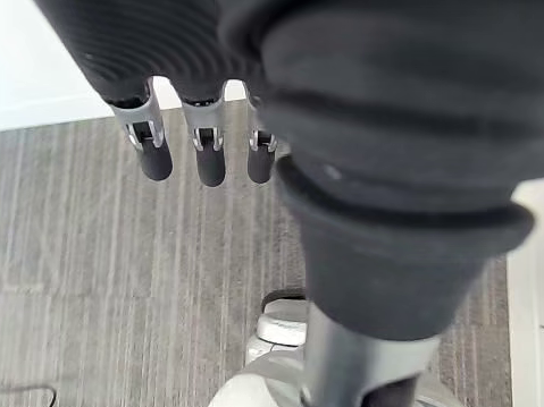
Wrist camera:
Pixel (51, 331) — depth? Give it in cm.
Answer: 71.3 cm
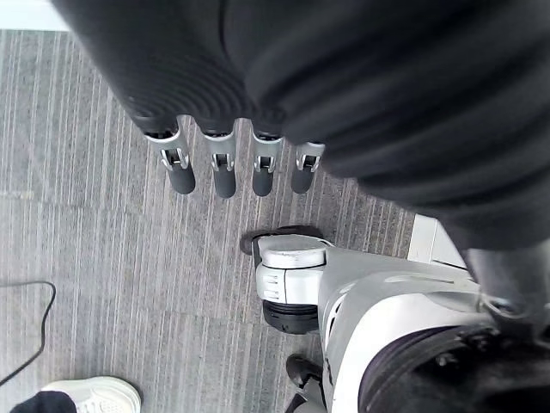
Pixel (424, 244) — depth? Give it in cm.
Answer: 57.5 cm
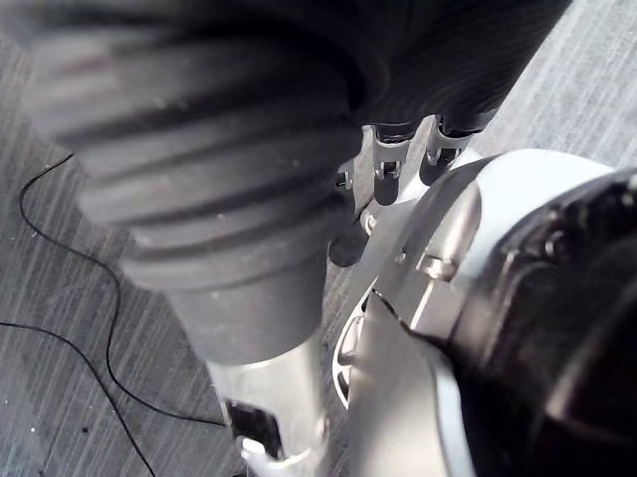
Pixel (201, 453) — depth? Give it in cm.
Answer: 73.1 cm
